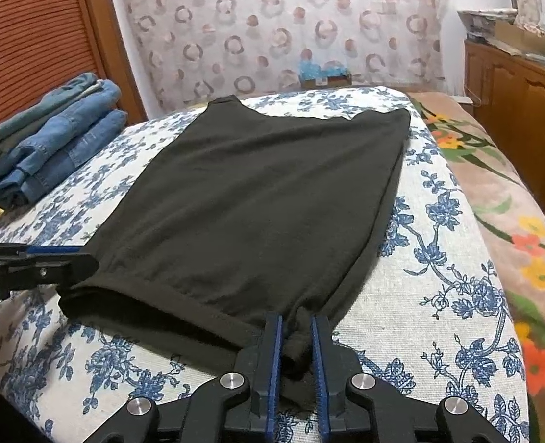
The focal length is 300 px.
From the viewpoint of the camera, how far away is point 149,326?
143 millimetres

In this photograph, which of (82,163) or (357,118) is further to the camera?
(82,163)

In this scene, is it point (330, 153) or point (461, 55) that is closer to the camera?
point (330, 153)

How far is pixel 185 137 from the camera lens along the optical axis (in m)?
0.286

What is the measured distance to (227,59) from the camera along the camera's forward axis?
6.451 ft

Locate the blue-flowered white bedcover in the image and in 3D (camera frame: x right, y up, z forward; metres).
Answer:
(450, 274), at (0.091, -0.026, 0.134)

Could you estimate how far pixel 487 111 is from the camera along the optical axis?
1.454 metres

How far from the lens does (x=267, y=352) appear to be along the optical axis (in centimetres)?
8.9

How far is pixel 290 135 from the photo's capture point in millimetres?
263

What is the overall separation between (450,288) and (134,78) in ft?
8.536

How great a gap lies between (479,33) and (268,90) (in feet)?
5.160

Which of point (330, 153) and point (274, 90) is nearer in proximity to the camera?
point (330, 153)

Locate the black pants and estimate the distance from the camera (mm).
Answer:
(263, 210), 185 mm

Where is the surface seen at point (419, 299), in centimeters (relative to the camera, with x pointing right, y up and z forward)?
(7.0, -3.6, 12.8)

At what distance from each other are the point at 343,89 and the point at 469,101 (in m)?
1.891

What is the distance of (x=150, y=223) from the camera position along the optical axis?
8.00 inches

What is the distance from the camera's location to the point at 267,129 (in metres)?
0.283

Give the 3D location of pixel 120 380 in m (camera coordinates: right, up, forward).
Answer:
(-0.080, -0.078, 0.124)

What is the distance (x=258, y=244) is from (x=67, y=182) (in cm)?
38.7
